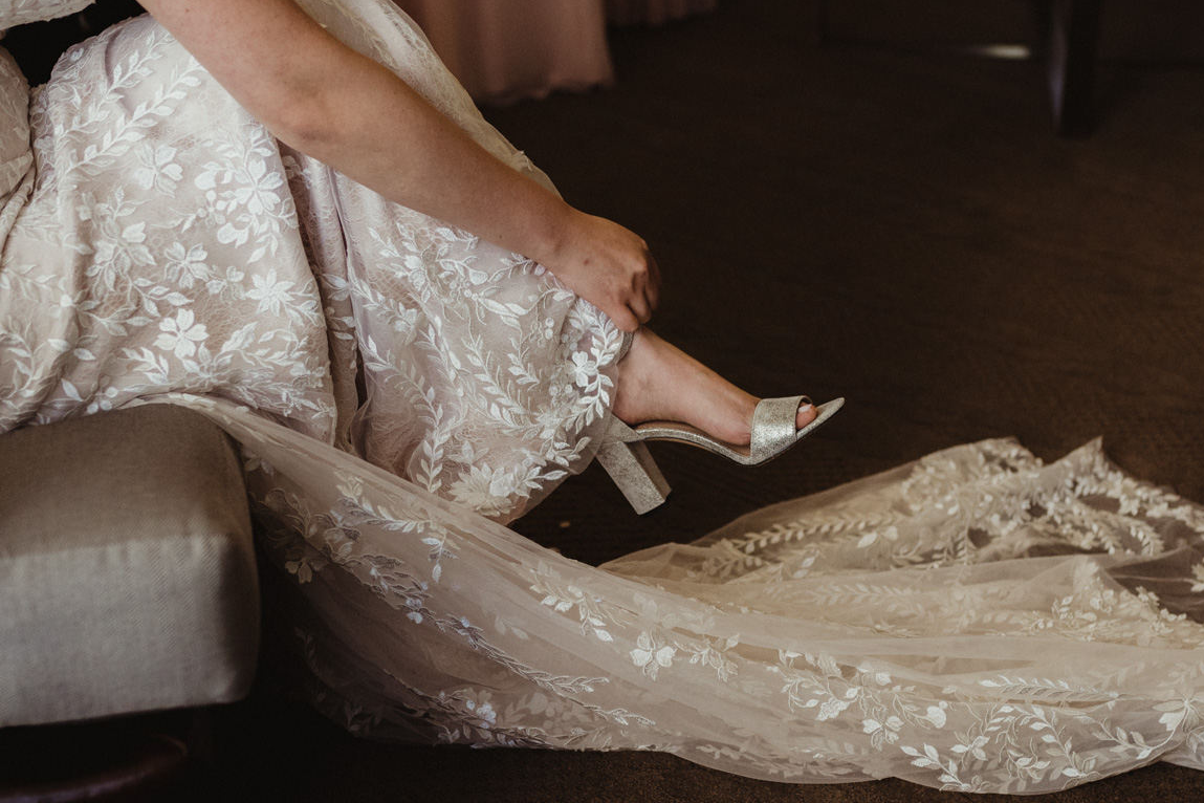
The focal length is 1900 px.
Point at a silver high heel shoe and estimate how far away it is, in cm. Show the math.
Location: (646, 471)
Opposite edges: (595, 458), (844, 402)
Size in pixels = sqrt((844 - 595)^2 + (458 - 402)^2) = 255 px
True size ≈ 23.0 cm
Depth = focal length * true size / size in pixels = 1900 * 23.0 / 255 = 171.4 cm
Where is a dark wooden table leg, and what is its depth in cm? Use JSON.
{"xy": [1077, 7], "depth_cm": 289.1}
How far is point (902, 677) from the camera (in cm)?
166.3
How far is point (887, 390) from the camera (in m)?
2.253
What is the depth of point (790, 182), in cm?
281.4
